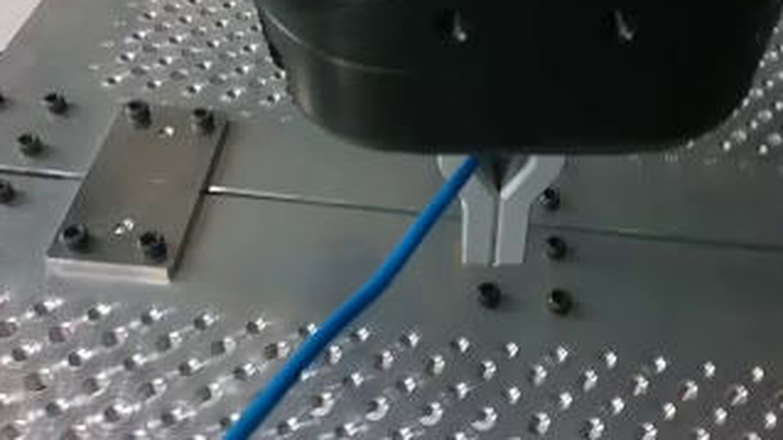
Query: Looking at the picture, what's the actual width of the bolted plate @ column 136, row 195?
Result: 5.4 cm.
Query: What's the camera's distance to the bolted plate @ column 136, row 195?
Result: 32.5 cm.
